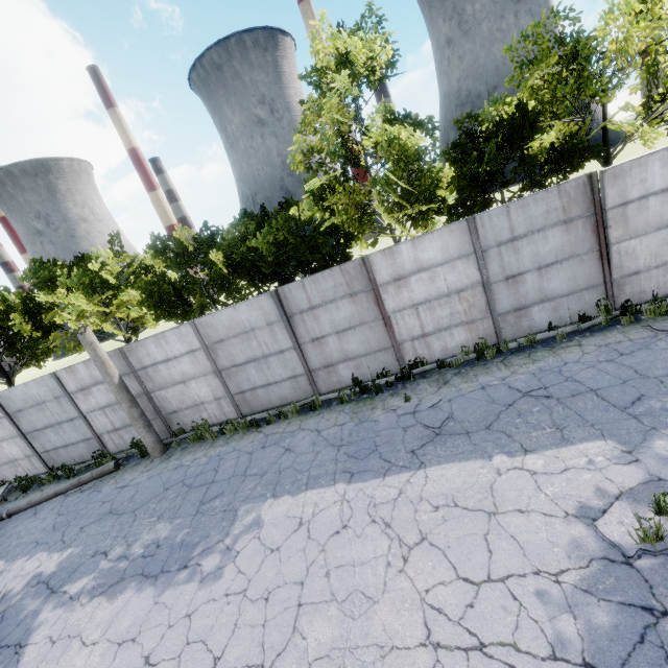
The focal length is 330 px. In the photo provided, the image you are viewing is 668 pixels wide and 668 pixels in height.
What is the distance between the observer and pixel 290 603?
16.3ft

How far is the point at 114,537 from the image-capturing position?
8.04 meters

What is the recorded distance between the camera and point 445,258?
9.20 meters

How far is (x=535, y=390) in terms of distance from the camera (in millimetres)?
7262

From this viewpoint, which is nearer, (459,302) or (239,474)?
(239,474)

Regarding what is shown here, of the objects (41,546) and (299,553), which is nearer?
(299,553)

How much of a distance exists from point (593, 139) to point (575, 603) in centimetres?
7895

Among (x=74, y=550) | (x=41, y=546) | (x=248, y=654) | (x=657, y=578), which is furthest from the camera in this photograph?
(x=41, y=546)

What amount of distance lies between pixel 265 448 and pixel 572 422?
23.5 ft

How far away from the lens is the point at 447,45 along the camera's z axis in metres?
65.6

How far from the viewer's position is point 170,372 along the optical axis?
1130cm

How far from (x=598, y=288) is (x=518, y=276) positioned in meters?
2.12

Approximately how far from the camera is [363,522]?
5809 mm

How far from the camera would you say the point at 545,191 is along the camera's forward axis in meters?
8.32

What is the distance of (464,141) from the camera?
10992 millimetres

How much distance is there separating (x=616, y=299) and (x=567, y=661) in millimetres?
8742

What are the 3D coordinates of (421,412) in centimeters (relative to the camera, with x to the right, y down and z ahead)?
(212, 192, 812)

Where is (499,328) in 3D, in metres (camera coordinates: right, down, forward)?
(4.74, -0.16, 9.56)

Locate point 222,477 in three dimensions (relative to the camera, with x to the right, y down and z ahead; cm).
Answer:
(-289, 373, 868)

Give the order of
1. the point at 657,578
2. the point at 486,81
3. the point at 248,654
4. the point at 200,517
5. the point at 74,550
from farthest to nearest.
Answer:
1. the point at 486,81
2. the point at 74,550
3. the point at 200,517
4. the point at 248,654
5. the point at 657,578

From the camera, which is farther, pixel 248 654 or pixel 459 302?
pixel 459 302

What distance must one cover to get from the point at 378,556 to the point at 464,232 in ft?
25.5

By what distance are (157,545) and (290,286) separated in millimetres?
7087
